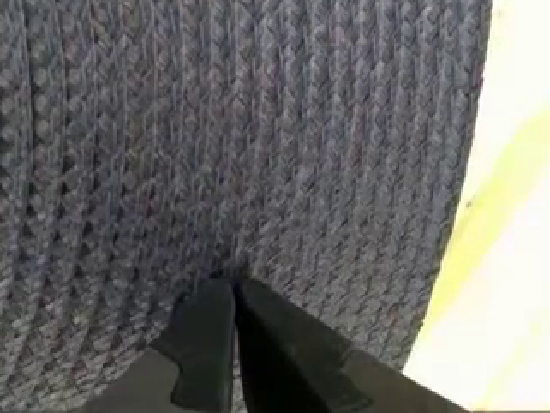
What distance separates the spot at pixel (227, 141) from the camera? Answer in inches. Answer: about 3.7 inches
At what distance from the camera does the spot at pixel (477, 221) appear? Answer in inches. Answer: about 5.0 inches
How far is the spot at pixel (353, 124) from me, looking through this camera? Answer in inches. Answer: about 4.1 inches
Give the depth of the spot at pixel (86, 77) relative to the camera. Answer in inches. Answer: about 3.1 inches
